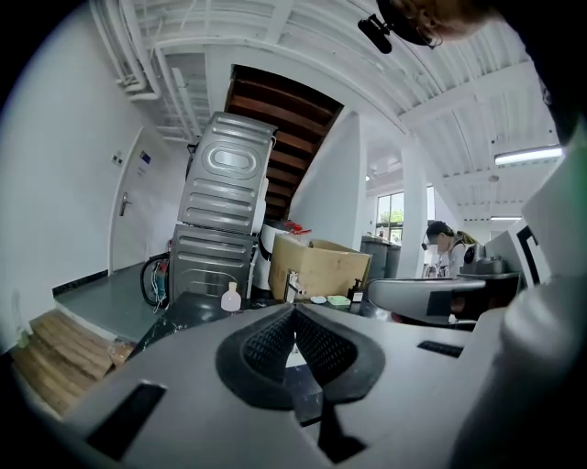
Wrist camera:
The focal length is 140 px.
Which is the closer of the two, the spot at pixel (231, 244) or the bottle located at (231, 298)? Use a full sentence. Of the two, the spot at pixel (231, 244) and the bottle located at (231, 298), the one nearest the camera is the bottle located at (231, 298).
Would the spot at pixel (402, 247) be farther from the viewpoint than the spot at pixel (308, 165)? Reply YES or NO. NO
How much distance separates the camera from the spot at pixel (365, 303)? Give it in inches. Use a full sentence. Relative to the camera, the spot at pixel (365, 303) sits at a depth of 29.0 inches.
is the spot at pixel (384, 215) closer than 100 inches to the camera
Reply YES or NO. NO
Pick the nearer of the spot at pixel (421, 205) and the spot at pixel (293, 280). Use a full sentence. Comparing how far the spot at pixel (421, 205) and the spot at pixel (293, 280) are from the camera, the nearer is the spot at pixel (293, 280).
